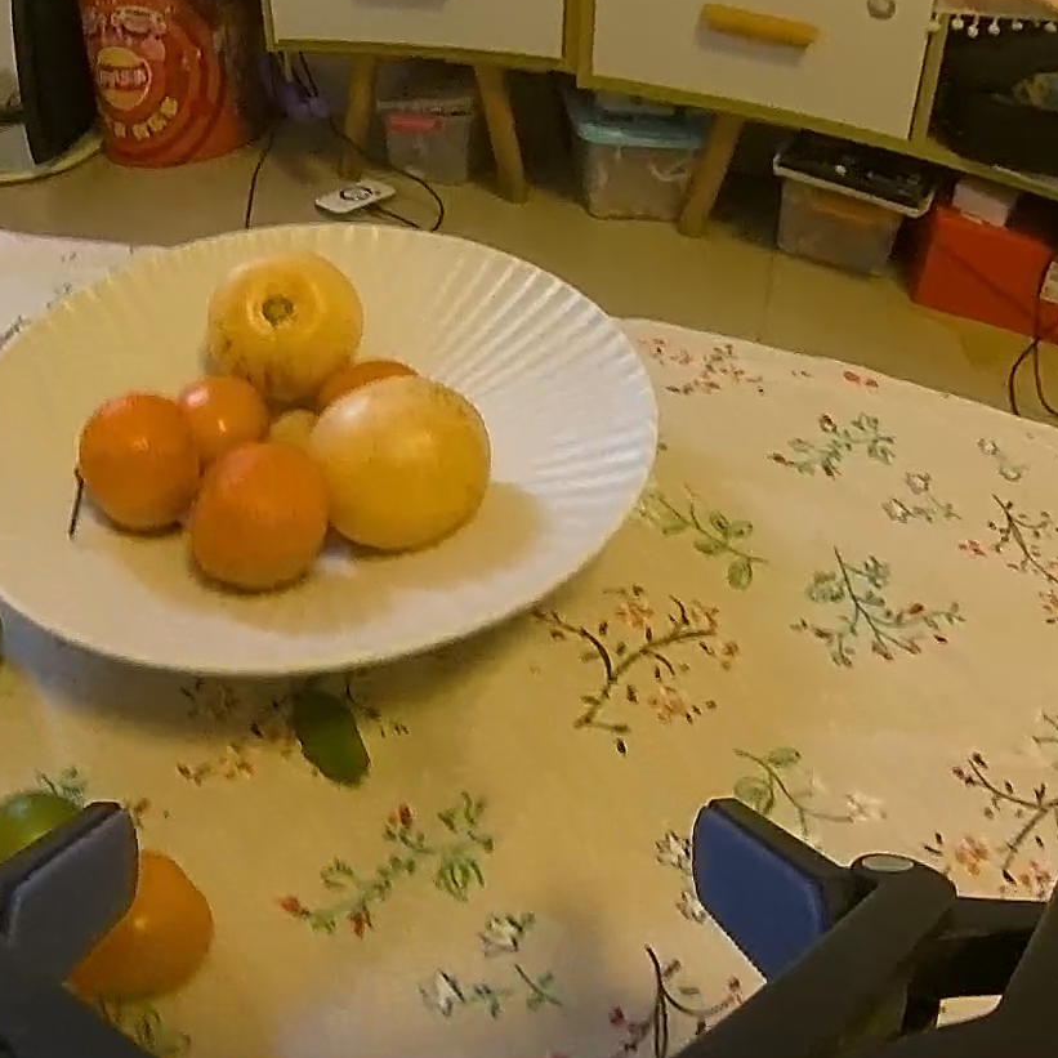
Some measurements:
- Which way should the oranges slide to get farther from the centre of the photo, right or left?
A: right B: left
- B
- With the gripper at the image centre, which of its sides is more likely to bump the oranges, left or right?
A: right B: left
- B
